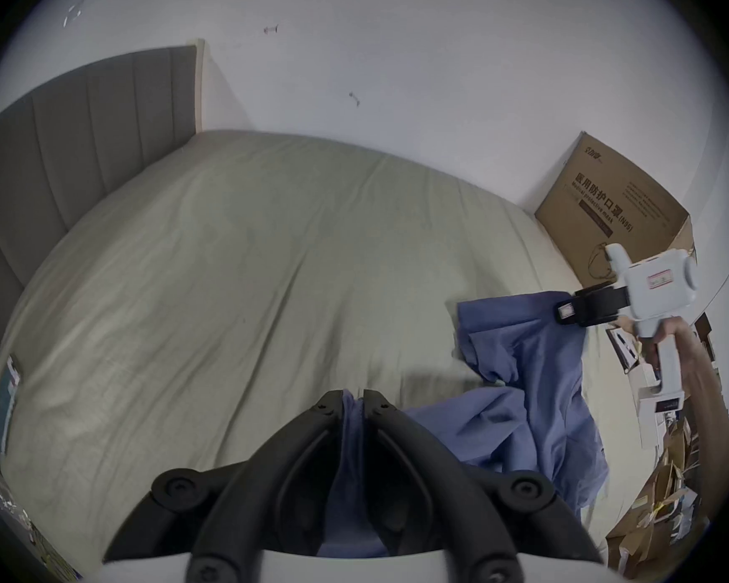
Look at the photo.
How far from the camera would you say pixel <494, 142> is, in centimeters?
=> 71.1 cm
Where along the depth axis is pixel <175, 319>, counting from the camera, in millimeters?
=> 217 mm
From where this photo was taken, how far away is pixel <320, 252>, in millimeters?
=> 344 mm
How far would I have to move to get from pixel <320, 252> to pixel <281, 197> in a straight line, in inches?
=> 6.7 in
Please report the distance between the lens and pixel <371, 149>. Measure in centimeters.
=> 74.9 cm
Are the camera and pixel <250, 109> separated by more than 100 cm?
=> no
